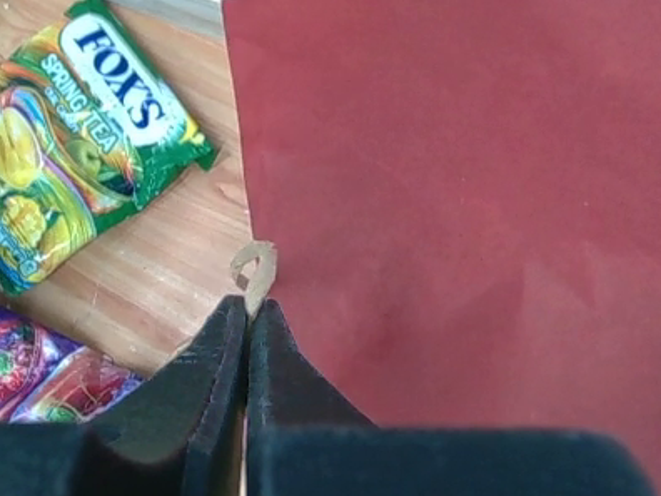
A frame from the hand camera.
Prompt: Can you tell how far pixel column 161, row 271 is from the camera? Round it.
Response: ~15 inches.

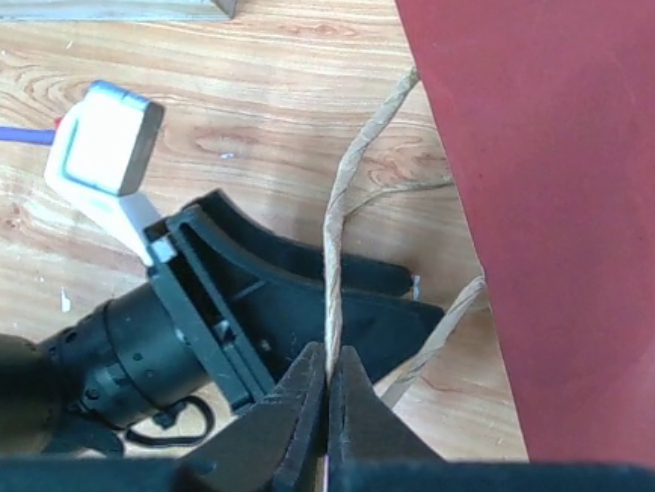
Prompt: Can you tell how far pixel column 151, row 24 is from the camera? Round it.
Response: ~17 inches.

